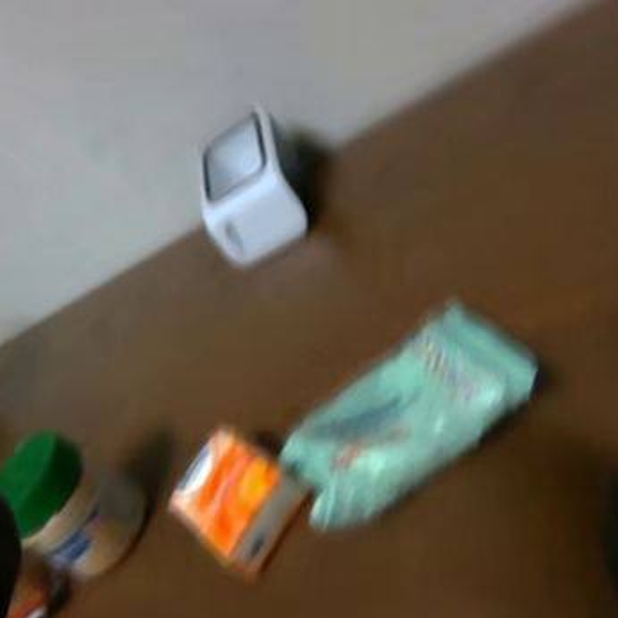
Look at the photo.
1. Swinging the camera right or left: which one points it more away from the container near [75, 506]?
Right
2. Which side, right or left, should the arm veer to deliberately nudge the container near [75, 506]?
Left
